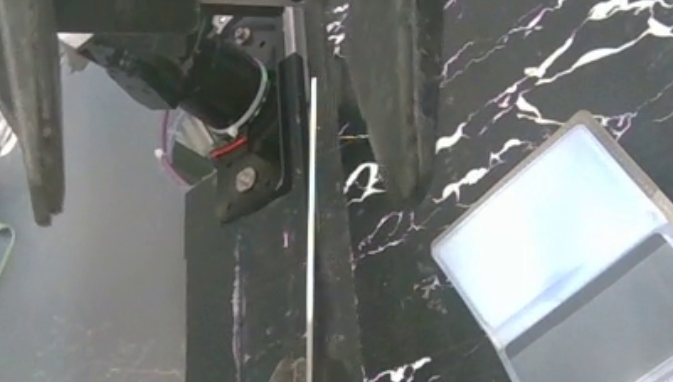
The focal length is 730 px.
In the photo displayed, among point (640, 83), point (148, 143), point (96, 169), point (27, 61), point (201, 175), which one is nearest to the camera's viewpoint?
point (27, 61)

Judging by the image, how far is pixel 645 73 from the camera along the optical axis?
0.369 meters

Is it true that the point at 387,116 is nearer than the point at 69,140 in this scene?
Yes

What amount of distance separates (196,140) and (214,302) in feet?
0.510

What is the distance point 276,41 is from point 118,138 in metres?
0.229

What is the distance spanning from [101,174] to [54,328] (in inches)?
6.28

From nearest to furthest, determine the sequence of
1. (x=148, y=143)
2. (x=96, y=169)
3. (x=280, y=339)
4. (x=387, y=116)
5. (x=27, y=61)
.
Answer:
(x=27, y=61)
(x=387, y=116)
(x=280, y=339)
(x=148, y=143)
(x=96, y=169)

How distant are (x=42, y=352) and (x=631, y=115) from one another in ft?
1.792

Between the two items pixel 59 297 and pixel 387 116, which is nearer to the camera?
pixel 387 116

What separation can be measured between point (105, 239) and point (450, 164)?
14.69 inches

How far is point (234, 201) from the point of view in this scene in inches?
21.60

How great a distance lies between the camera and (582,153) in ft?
1.114

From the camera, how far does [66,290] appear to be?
681mm

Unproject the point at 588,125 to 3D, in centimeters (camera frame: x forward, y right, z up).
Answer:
(34.6, 11.6, 3.0)

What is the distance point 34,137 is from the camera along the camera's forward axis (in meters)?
0.135

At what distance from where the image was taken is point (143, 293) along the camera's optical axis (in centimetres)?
58.8

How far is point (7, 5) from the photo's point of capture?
0.452 ft

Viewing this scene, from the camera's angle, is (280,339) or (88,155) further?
(88,155)

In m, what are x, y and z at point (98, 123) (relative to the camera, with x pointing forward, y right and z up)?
(0.779, -0.252, 0.070)

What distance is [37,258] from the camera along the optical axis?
2.459 ft

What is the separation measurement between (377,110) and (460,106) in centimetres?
28.0

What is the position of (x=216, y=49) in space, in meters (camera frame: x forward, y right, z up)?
(0.541, -0.087, 0.101)

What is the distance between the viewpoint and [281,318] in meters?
0.469
